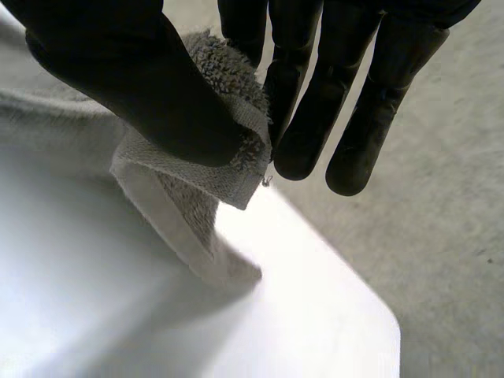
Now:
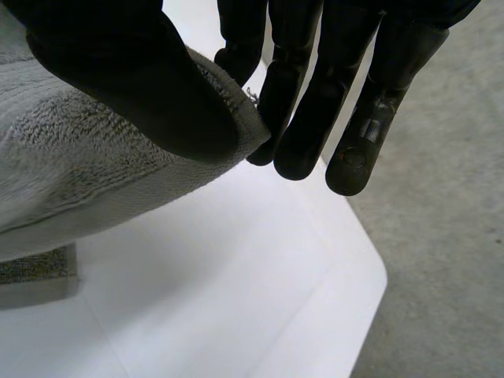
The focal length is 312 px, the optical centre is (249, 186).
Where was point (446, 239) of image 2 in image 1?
[442, 270]
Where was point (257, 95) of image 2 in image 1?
hidden
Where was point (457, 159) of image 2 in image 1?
[427, 193]
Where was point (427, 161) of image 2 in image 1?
[401, 201]
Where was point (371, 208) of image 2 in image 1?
[363, 256]
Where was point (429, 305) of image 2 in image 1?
[449, 344]
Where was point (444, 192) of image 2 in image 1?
[425, 226]
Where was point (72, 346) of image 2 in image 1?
out of view
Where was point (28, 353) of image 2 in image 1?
out of view
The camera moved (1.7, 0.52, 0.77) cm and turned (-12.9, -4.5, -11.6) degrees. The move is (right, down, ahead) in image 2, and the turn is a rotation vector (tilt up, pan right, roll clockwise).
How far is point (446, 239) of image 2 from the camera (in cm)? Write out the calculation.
In image 1: (442, 270)
Lens distortion: small
Corrected for the turn = (442, 270) rotated by (12.9, 4.5, 11.6) degrees = (453, 240)
Disparity in x = 453 - 446 = 7 px, too small to triangulate
Depth by eye ≈ 59.3 cm
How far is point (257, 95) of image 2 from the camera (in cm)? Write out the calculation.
In image 1: hidden, so can't triangulate
Depth by eye ≈ 62.7 cm
